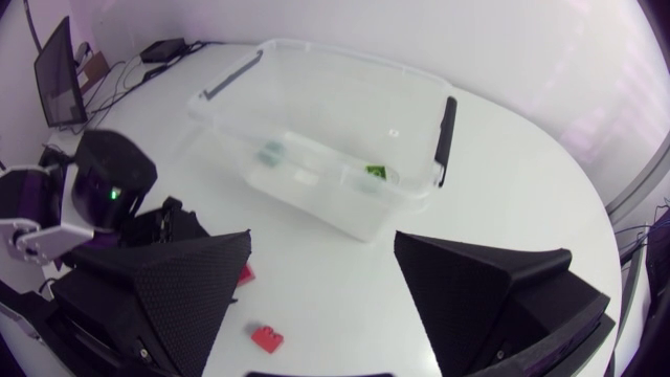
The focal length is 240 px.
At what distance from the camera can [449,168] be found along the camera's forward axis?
397mm

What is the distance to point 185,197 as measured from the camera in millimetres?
370

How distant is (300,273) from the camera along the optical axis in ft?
0.99

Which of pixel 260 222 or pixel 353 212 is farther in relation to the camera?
pixel 260 222

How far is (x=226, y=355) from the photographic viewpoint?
0.23 m

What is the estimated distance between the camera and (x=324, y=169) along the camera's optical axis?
18.5cm

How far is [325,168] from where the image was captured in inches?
7.24

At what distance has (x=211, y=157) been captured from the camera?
420 mm

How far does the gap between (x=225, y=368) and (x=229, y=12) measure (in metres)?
0.94

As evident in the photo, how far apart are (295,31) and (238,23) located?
231 mm

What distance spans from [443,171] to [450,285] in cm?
13.6

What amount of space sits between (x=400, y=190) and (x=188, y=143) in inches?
17.66

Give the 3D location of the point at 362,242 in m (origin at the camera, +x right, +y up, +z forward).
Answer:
(0.053, -0.093, 0.325)

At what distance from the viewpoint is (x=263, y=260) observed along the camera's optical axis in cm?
31.1

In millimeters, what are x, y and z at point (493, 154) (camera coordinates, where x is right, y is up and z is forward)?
(358, 47, 416)

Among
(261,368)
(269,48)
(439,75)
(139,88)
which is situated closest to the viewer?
(261,368)

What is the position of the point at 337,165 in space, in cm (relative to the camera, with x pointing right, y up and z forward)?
(0.9, 0.8, 17.8)

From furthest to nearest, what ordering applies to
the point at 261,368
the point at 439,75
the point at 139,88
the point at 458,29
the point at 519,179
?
the point at 139,88
the point at 439,75
the point at 458,29
the point at 519,179
the point at 261,368

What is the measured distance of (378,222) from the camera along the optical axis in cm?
25.9

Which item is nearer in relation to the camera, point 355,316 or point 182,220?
point 182,220

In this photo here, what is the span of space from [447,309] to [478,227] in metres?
0.34

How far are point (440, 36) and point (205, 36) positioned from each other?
845mm
